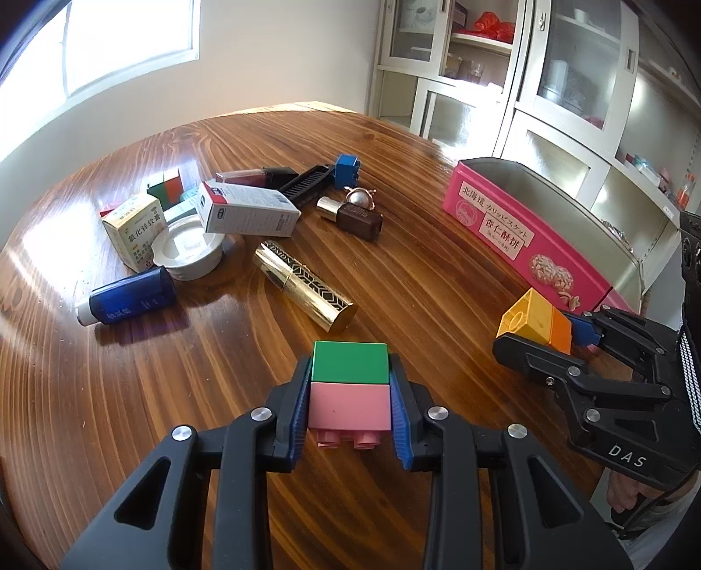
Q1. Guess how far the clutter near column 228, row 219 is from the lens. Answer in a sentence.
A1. I'd estimate 172 millimetres.

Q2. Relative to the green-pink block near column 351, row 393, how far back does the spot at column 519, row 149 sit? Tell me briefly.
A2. Approximately 699 millimetres.

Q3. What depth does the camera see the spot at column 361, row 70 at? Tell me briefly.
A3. Somewhere near 1136 millimetres.

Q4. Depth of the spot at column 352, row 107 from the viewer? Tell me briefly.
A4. 1305 millimetres from the camera.

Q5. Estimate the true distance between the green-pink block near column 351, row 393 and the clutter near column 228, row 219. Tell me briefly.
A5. Just about 144 millimetres.

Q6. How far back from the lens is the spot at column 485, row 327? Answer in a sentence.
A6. It's about 176 millimetres away.

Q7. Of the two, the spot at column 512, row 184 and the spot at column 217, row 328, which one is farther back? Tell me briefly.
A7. The spot at column 512, row 184.

